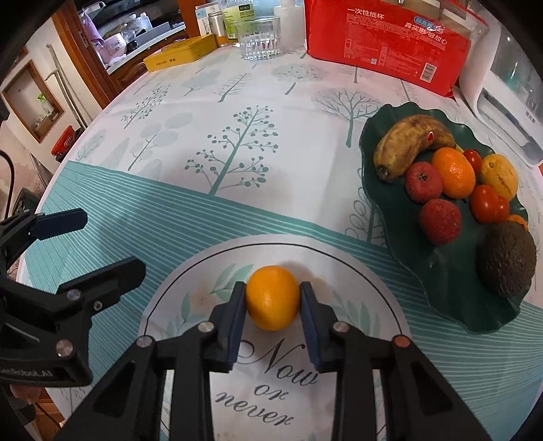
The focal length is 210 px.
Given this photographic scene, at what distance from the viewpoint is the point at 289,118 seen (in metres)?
0.193

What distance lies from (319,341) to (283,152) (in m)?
0.153

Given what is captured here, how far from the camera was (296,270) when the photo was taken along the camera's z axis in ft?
0.440

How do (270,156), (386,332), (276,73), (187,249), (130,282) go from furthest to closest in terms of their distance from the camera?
(276,73), (270,156), (187,249), (386,332), (130,282)

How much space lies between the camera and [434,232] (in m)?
0.110

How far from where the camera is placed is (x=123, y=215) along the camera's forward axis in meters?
0.167

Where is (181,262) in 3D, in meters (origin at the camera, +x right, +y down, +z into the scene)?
(-0.067, 0.022, 0.143)

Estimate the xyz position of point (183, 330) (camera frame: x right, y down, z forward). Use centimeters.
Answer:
(-6.2, 6.8, 12.4)

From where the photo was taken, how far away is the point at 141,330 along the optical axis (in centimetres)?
12.4

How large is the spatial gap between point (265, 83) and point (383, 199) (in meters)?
0.228

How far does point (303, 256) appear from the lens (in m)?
0.137

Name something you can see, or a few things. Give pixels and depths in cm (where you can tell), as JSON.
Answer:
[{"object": "dark avocado", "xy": [507, 259]}, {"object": "tablecloth", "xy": [190, 142], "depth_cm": 19.4}, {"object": "browned banana", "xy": [403, 145], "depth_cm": 11.9}, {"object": "red package", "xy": [383, 40]}, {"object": "yellow box", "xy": [183, 54]}]

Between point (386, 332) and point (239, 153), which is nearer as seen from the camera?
point (386, 332)

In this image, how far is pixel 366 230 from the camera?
0.459ft

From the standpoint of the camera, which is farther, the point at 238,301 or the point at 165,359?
the point at 238,301

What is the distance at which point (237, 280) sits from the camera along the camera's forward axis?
0.135 metres

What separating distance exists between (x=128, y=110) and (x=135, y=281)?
36.5 cm

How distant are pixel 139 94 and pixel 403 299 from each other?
1.722 ft
